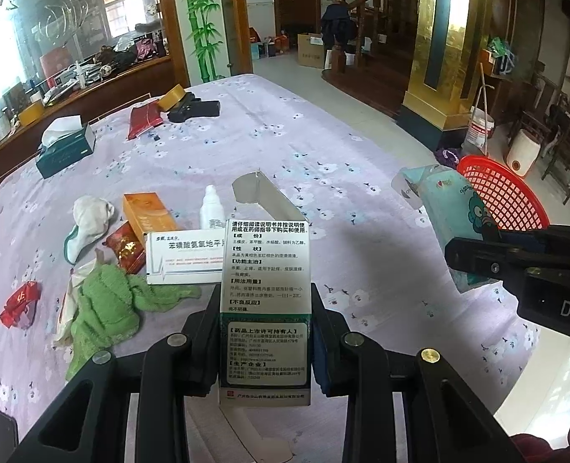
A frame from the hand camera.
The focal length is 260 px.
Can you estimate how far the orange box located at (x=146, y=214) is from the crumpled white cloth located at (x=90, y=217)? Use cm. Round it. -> Approximately 9 centimetres.
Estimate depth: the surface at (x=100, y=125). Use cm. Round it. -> It's about 50 centimetres away.
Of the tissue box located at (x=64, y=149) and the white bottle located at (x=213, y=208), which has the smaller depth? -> The white bottle is in front.
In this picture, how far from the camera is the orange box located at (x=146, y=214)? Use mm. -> About 257 millimetres from the camera.
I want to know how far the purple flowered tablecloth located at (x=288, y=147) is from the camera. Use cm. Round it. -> 39 centimetres or so.
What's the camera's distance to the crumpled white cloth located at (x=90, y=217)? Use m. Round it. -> The camera is 0.25 metres from the crumpled white cloth located at (x=90, y=217).
